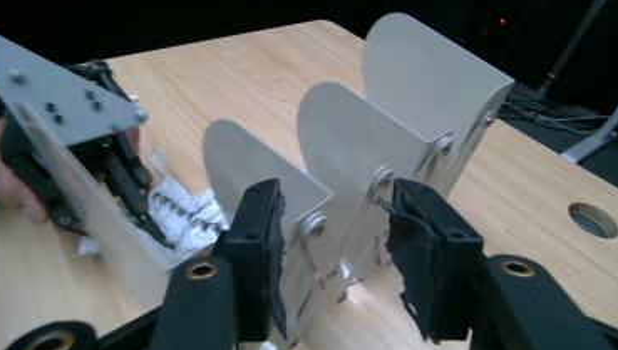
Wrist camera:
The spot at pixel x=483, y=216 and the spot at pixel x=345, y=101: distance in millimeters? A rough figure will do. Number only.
233
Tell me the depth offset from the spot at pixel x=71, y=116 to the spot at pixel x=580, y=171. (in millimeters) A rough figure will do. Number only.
249
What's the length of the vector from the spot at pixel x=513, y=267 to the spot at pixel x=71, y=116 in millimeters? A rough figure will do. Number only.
218
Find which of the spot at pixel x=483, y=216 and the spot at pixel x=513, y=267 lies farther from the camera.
spot at pixel x=483, y=216
